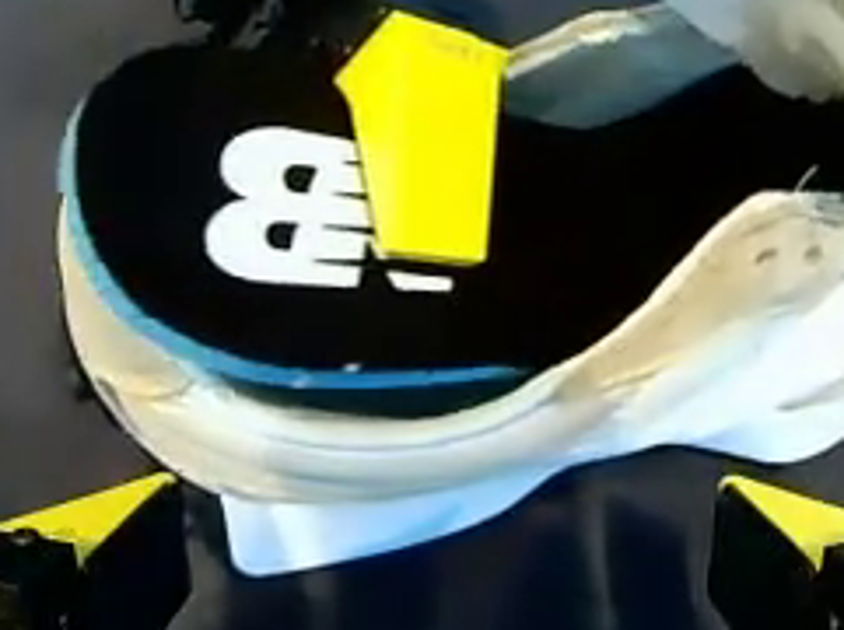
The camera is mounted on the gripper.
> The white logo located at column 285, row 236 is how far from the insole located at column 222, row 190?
approximately 0.5 in
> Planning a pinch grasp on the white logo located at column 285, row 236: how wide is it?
approximately 0.8 in
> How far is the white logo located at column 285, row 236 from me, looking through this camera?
approximately 4.3 in
